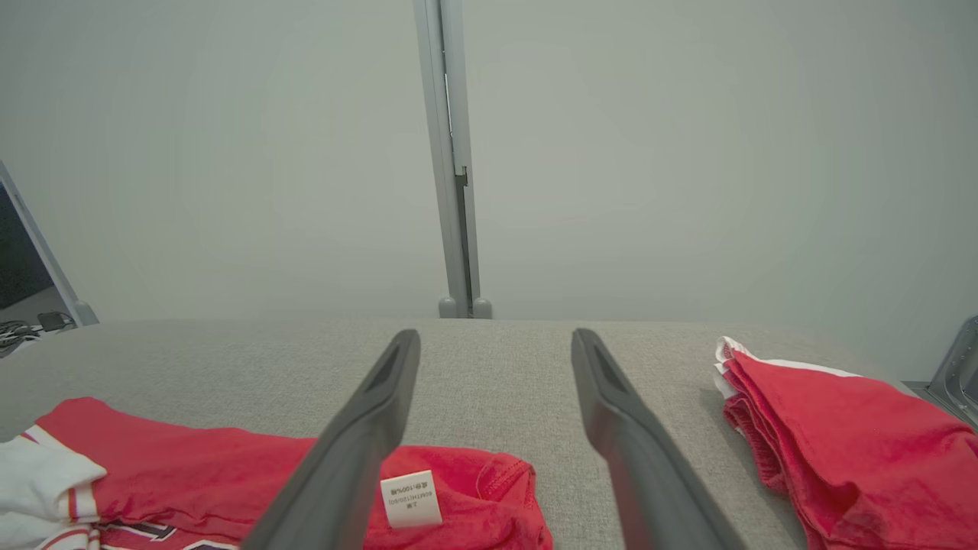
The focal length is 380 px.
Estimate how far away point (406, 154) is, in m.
0.69
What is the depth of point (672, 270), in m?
0.72
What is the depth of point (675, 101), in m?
0.59
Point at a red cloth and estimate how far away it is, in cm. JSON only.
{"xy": [867, 455], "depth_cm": 21.0}
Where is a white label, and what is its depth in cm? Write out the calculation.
Location: (409, 493)
Endpoints: (385, 507), (436, 496)
Size in the image = √((436 - 385)² + (507 - 496)²) = 52 px
Real size ≈ 2.6 cm
Distance = focal length × real size / size in the image = 380 × 2.6 / 52 = 19.0 cm
